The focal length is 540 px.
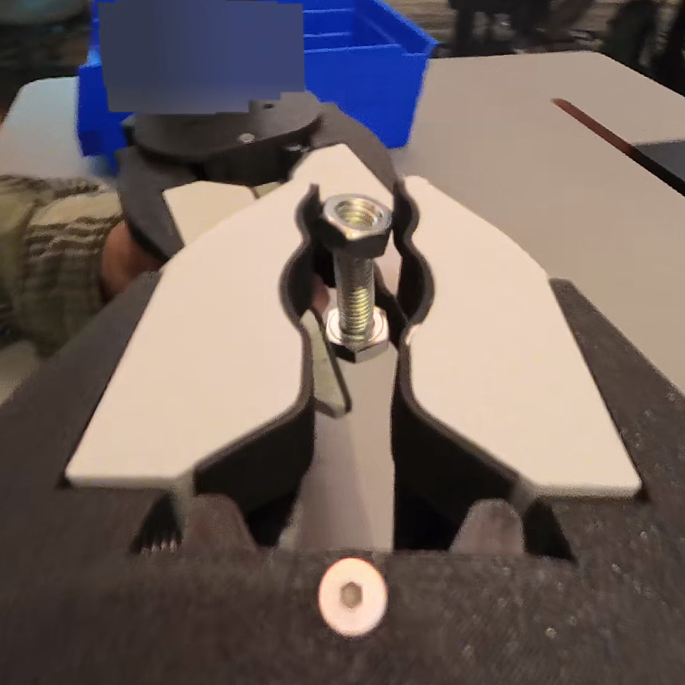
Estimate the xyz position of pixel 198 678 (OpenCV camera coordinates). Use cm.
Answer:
(-1.2, 2.6, 5.2)

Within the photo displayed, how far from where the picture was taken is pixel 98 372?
79 mm

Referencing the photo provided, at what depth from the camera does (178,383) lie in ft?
0.254

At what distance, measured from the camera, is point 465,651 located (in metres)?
0.053

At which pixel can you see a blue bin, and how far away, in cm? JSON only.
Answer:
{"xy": [381, 61], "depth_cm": 40.3}

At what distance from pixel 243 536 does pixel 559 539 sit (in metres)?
0.034

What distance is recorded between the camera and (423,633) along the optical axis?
5.4 cm

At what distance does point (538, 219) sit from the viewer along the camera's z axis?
417 mm

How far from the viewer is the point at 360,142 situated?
0.192 metres

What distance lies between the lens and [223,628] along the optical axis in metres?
0.054

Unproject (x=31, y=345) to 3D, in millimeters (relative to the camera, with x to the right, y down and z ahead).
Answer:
(-175, -4, 317)

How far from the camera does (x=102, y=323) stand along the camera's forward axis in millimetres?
85

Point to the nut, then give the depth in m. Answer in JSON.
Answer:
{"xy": [357, 220], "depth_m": 0.124}
